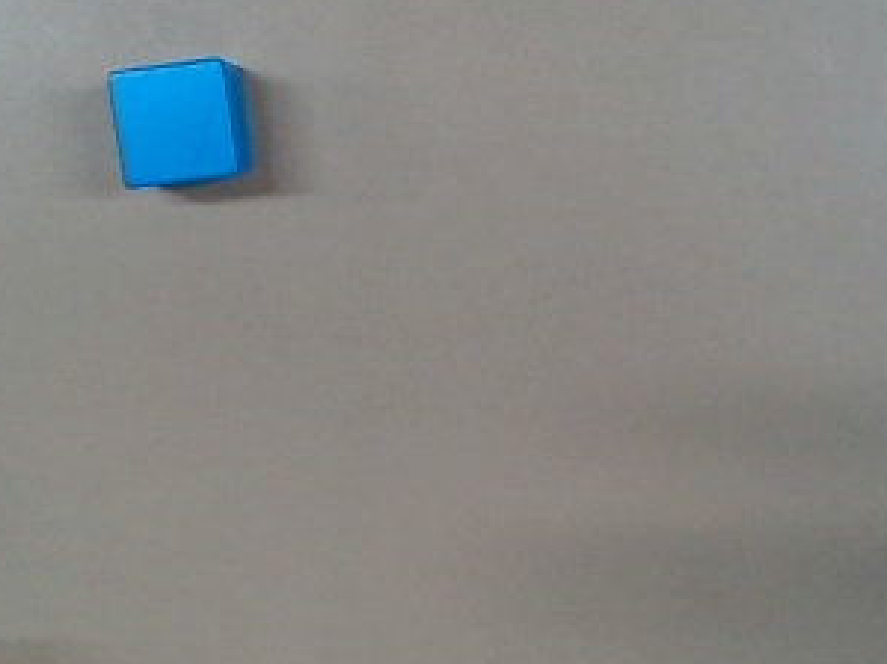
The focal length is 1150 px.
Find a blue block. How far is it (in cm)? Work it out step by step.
Pixel: (179, 114)
Edges: (117, 132), (243, 114)
Size in pixels = sqrt((243 - 117)**2 + (132 - 114)**2) = 127 px
Actual size ~ 5.3 cm
Distance = focal length * actual size / size in pixels = 1150 * 5.3 / 127 = 48.0 cm
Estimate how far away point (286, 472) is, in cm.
55.5
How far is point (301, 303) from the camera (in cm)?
54.0
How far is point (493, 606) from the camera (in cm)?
56.6
